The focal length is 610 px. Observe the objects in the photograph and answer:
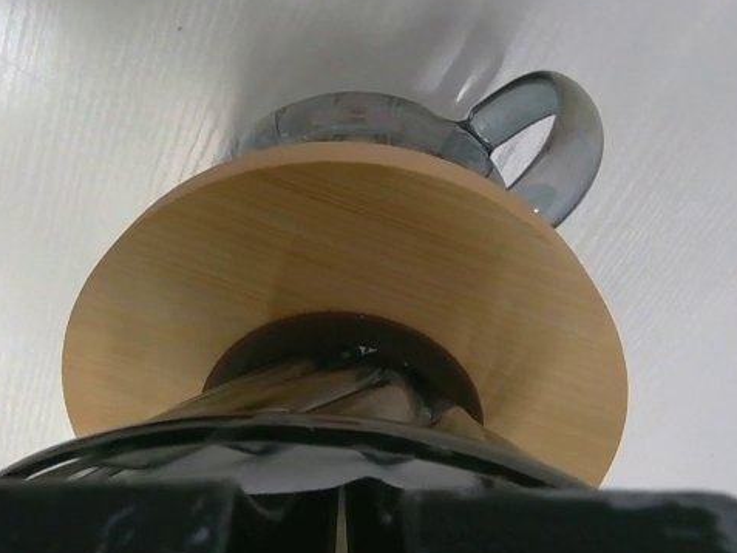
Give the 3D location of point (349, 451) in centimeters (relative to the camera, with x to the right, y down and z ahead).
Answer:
(-0.3, 2.4, 8.3)

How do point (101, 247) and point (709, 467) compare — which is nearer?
point (101, 247)

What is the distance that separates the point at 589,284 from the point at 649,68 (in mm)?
128

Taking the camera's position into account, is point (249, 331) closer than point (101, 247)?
Yes

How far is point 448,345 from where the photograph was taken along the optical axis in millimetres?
118

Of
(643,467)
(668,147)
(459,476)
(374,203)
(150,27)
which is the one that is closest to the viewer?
(459,476)

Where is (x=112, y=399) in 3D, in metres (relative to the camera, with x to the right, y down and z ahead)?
(-0.054, 0.026, 0.125)

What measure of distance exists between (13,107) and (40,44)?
2.4 centimetres

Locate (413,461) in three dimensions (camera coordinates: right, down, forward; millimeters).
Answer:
(6, 25, 81)

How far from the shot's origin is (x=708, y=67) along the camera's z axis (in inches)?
8.05

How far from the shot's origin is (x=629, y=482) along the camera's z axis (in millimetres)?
290

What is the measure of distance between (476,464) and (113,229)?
0.182m

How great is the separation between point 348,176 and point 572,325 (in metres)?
0.051

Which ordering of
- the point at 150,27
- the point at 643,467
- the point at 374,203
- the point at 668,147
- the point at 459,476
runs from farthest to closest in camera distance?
the point at 643,467 → the point at 668,147 → the point at 150,27 → the point at 374,203 → the point at 459,476

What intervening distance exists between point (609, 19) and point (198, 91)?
13.6cm

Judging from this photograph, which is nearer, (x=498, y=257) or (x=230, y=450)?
(x=230, y=450)

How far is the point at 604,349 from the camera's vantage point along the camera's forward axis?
119 millimetres

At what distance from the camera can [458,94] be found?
0.205m

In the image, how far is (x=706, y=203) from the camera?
22.7 centimetres

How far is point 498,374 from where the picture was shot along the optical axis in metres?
0.121

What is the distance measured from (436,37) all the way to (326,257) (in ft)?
0.384

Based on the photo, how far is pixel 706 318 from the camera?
0.250 meters

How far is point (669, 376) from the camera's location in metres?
0.263
